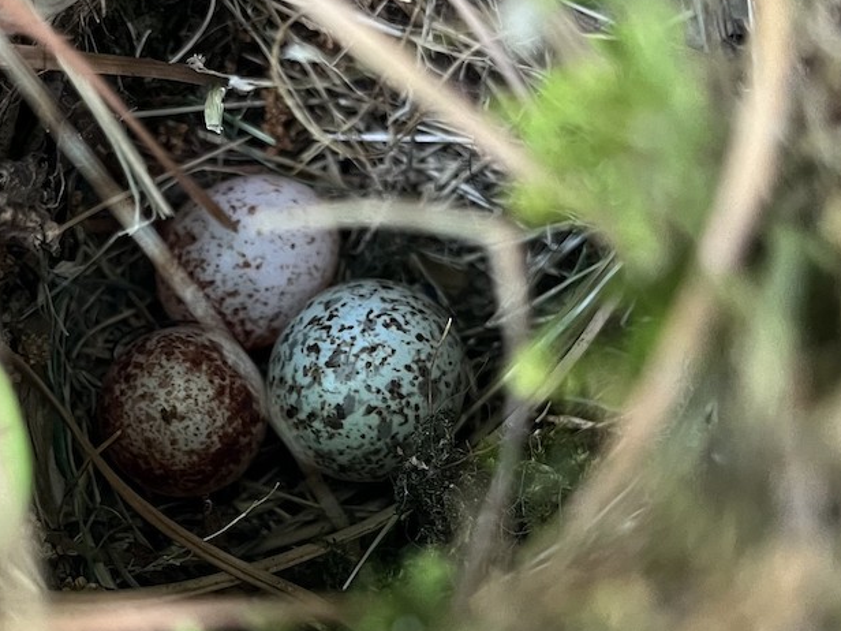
Is the breadth of the white speckled egg near (365, 376) smaller than 1.6 inches?
Yes.
